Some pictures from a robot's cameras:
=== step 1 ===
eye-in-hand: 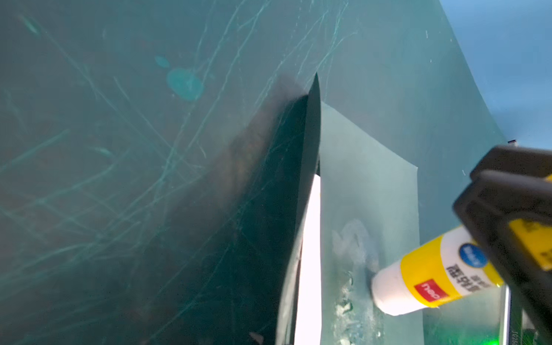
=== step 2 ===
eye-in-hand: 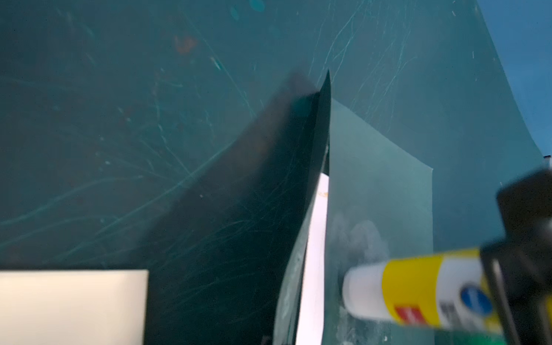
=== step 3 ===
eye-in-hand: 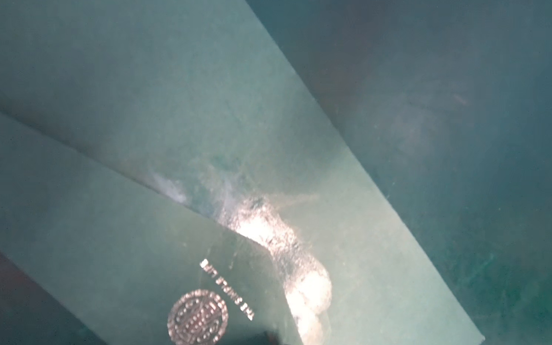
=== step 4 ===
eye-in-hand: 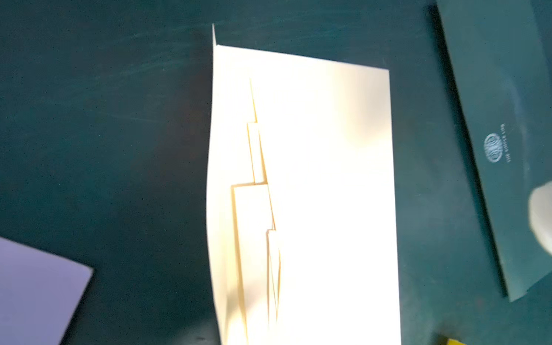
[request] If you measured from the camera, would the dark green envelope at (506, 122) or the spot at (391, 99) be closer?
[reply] the spot at (391, 99)
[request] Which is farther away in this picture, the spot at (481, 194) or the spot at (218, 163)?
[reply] the spot at (481, 194)
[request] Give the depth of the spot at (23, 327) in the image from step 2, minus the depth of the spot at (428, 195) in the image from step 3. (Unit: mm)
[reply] -56 mm
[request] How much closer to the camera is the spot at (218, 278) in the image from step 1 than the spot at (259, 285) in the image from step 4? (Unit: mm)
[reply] 44 mm
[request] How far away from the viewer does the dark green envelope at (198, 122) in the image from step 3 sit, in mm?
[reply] approx. 93 mm
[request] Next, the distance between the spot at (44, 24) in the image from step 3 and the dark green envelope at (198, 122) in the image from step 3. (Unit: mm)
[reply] approx. 52 mm
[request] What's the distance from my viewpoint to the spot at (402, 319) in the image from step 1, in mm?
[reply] approx. 139 mm
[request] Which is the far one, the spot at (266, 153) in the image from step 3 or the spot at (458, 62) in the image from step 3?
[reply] the spot at (458, 62) in the image from step 3
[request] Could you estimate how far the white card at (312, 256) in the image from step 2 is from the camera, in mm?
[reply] approx. 112 mm
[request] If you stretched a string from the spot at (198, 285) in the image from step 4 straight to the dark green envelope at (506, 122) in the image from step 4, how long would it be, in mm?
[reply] approx. 251 mm
